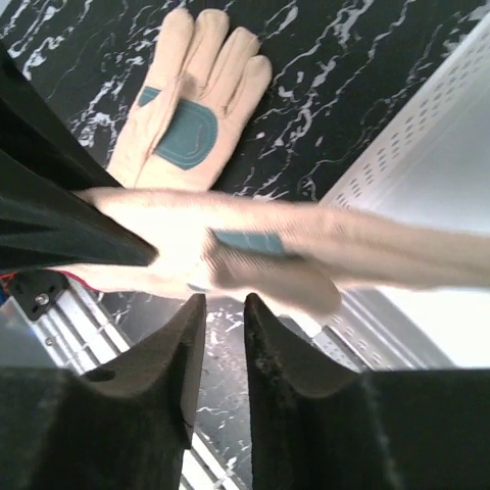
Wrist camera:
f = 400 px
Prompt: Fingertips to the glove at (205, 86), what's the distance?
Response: 32.7cm, roughly.

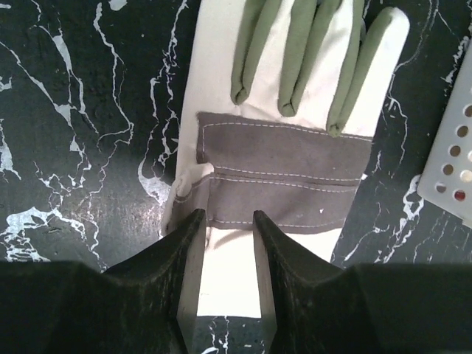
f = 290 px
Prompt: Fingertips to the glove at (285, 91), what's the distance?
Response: 8.5cm, roughly.

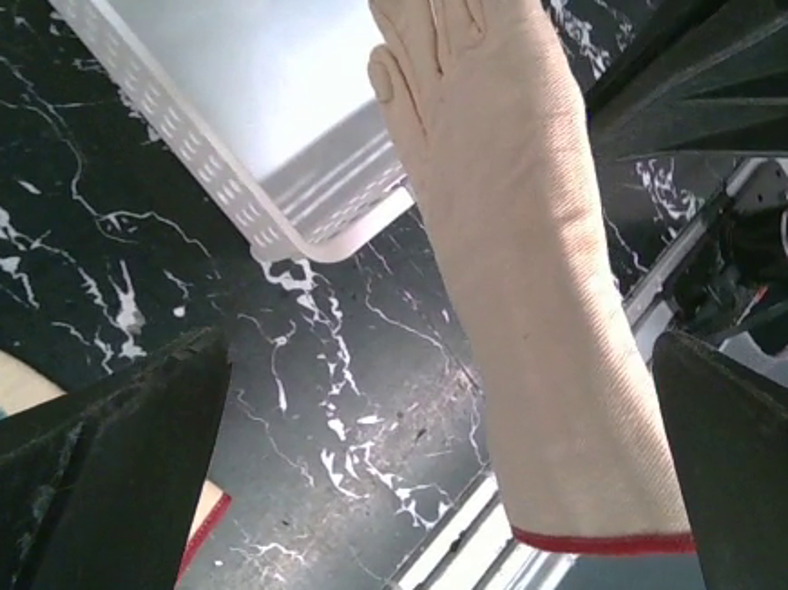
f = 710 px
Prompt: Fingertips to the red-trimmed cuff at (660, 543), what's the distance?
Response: 8.4cm, roughly.

